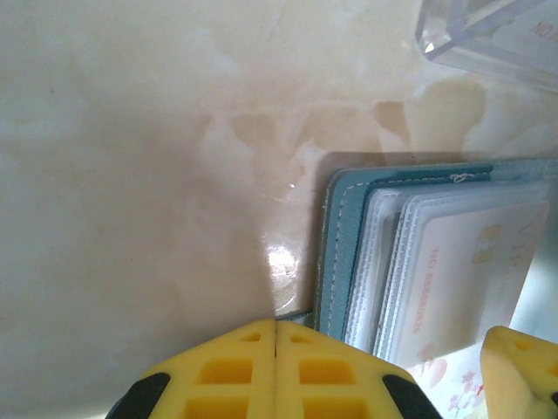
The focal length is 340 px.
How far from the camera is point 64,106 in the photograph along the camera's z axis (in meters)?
0.06

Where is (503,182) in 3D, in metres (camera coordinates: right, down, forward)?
(0.070, -0.009, 0.103)

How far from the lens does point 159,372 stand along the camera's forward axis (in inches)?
2.57

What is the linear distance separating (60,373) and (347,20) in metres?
0.10

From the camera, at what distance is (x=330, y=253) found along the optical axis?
3.41 inches

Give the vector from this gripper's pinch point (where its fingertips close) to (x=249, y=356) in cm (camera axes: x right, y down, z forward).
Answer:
(-0.6, -0.4, -2.2)

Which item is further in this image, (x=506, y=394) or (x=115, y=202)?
(x=506, y=394)

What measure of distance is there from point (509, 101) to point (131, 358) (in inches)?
4.97

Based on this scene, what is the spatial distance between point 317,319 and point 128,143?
0.07 m

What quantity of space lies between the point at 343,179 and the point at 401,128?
0.02 m

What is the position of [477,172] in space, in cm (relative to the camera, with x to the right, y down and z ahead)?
(6.0, -1.2, 10.1)

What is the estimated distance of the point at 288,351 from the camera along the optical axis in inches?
2.89

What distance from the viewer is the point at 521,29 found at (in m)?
0.09

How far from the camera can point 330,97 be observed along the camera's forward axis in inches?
3.05

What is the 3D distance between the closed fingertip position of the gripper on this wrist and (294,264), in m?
0.02

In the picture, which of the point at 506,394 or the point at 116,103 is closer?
the point at 116,103

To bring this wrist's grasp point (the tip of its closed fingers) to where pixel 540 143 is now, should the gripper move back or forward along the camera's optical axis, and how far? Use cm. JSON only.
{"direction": "forward", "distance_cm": 2.1}

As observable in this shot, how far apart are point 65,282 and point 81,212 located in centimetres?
1.5

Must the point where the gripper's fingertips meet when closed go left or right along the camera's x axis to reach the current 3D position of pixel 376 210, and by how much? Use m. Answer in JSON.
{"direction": "right", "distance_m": 0.024}

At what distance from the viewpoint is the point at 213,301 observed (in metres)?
0.08

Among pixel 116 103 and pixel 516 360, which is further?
pixel 516 360

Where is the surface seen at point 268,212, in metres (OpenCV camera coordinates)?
(-0.001, 0.000, 0.081)

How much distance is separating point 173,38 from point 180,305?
0.186 feet

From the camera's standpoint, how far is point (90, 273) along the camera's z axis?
0.228ft

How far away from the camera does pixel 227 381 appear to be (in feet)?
0.24
